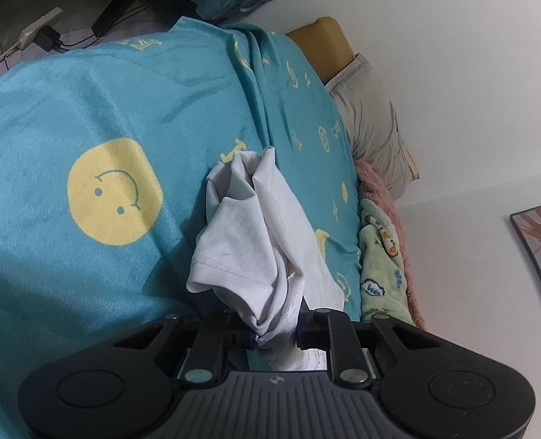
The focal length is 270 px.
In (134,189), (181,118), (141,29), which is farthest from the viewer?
(141,29)

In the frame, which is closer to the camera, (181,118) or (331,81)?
(181,118)

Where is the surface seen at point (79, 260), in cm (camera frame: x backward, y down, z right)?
(-11.8, 2.1, -10.7)

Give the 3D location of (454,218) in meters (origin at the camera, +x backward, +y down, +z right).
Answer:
(-1.175, -0.023, 0.989)

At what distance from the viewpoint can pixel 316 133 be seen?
65.8 centimetres

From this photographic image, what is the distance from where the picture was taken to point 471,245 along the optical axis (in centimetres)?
100.7

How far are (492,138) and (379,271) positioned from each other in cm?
111.0

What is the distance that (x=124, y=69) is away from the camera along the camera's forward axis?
17.2 centimetres

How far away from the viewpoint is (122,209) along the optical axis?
0.506ft

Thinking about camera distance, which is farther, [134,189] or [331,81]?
[331,81]

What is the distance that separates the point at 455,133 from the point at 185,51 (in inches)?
53.75

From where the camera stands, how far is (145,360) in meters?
0.060

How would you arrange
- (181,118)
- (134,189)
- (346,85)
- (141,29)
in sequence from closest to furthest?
(134,189)
(181,118)
(141,29)
(346,85)

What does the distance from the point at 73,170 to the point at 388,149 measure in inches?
45.52

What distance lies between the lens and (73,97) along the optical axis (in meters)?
0.132

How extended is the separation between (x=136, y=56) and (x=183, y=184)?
0.149m

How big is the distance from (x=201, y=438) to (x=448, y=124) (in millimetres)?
1486

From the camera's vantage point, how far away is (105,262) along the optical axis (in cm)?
13.2

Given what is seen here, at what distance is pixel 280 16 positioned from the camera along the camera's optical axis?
3.118 ft

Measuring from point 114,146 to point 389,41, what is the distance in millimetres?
1252

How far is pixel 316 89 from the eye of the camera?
0.803m

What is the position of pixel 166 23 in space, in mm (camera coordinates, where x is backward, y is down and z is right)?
(-777, -791, -421)

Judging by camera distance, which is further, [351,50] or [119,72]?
[351,50]
